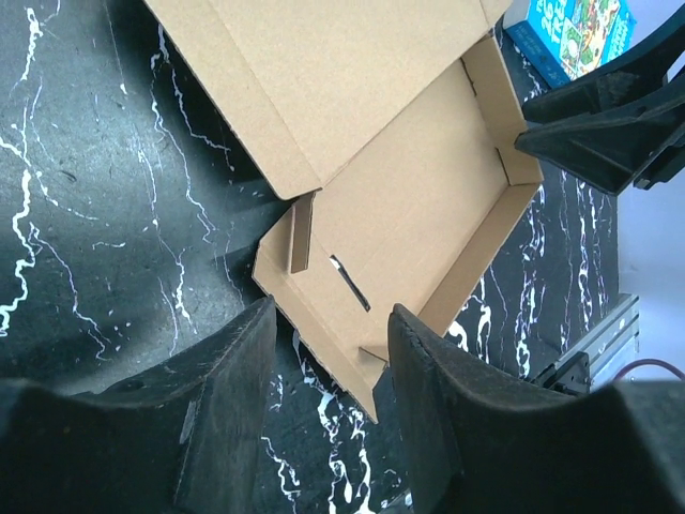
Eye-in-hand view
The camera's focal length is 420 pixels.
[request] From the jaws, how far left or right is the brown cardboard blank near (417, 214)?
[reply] Right 6.1 cm
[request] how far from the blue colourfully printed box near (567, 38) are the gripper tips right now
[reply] 39.9 cm
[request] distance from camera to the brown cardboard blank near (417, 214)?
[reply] 30.5 cm
